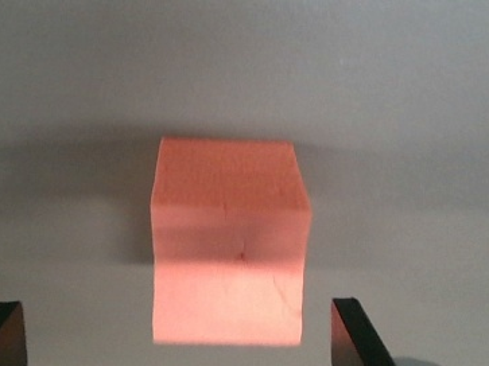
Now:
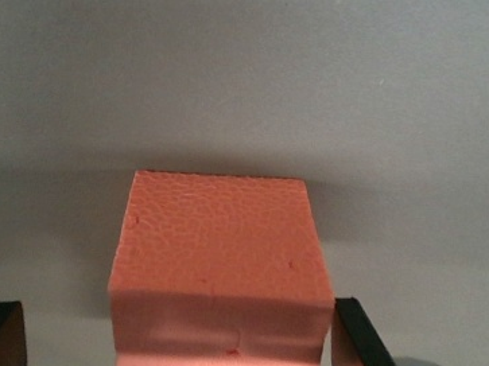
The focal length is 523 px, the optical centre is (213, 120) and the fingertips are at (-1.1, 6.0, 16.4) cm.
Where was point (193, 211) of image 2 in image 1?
[208, 162]
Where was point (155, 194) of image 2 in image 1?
[179, 151]
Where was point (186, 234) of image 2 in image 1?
[204, 175]
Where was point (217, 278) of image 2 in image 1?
[228, 200]
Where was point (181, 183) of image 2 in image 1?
[197, 144]
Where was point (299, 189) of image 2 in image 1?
[288, 147]
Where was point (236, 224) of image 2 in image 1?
[240, 169]
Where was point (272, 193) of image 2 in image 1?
[268, 150]
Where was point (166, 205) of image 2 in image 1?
[187, 158]
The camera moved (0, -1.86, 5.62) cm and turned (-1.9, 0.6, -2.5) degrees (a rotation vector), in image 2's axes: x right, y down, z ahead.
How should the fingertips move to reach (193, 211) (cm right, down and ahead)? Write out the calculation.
Same point in image 1: (208, 162)
Lens distortion: small
With the camera's turn undone = (208, 162) rotated by (1.9, -0.6, 2.5) degrees = (201, 144)
Disparity in y = 144 - 211 = -67 px
Pixels from centre = 144 - 120 = 24 px
Depth = (focal length · move down - pixels from centre · move ahead) / disparity = (523 · (-1.86) - 24 · 5.62) / (-67) = (-972.78 - 134.88) / (-67) = -1107.66 / (-67) = 16.5 cm
Right of the camera = (x - centre x) · depth / focal length = (193 - 213) · 16.5 / 523 = -0.6 cm
Down from the camera = (y - centre y) · depth / focal length = (211 - 120) · 16.5 / 523 = 2.9 cm
Offset = (right, down, depth) - fingertips = (-0.6, 2.9, 16.5) - (-1.1, 6.0, 16.4) = (0.5, -3.1, 0.1) cm
Between the fingers? no
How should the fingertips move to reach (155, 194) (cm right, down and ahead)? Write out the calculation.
Same point in image 1: (179, 151)
Lens distortion: small
With the camera's turn undone = (179, 151) rotated by (1.9, -0.6, 2.5) degrees = (173, 132)
Disparity in y = 132 - 194 = -62 px
Pixels from centre = 132 - 120 = 12 px
Depth = (focal length · move down - pixels from centre · move ahead) / disparity = (523 · (-1.86) - 12 · 5.62) / (-62) = (-972.78 - 67.44) / (-62) = -1040.22 / (-62) = 16.8 cm
Right of the camera = (x - centre x) · depth / focal length = (155 - 213) · 16.8 / 523 = -1.9 cm
Down from the camera = (y - centre y) · depth / focal length = (194 - 120) · 16.8 / 523 = 2.4 cm
Offset = (right, down, depth) - fingertips = (-1.9, 2.4, 16.8) - (-1.1, 6.0, 16.4) = (-0.8, -3.6, 0.4) cm
Between the fingers? no
